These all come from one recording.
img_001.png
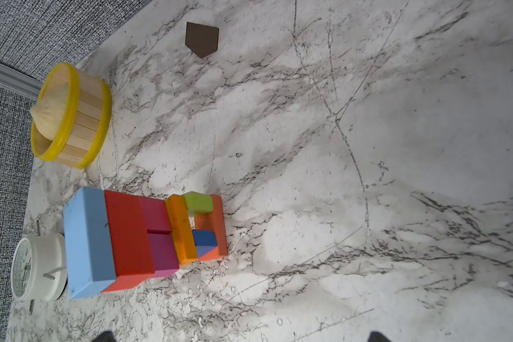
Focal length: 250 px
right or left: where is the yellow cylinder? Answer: left
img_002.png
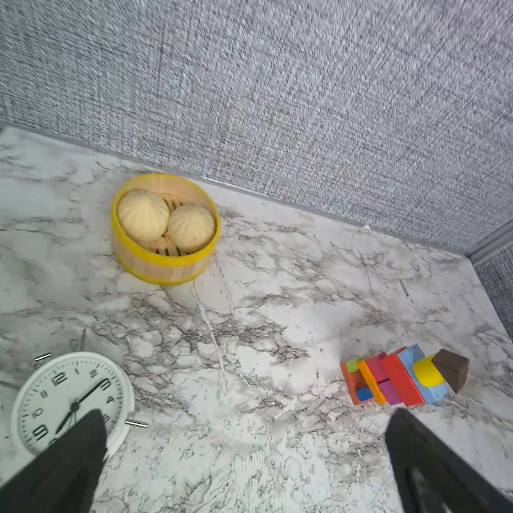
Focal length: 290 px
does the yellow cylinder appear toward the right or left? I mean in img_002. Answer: right
